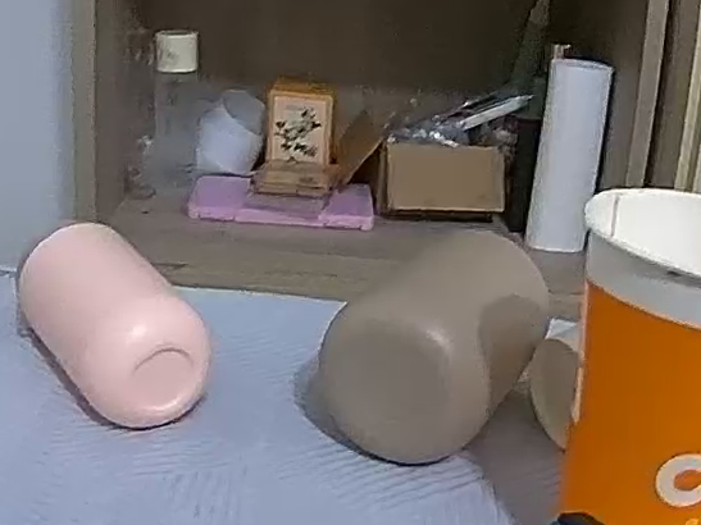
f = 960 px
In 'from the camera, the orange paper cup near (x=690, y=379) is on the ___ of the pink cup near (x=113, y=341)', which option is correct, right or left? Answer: Right
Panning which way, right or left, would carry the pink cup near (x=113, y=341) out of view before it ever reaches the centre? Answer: Right
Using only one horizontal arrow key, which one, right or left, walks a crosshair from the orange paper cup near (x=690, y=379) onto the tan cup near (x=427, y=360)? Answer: Left
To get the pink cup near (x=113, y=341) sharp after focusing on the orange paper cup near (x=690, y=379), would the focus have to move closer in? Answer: No
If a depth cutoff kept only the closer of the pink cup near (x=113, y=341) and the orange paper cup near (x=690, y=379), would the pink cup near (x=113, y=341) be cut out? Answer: Yes
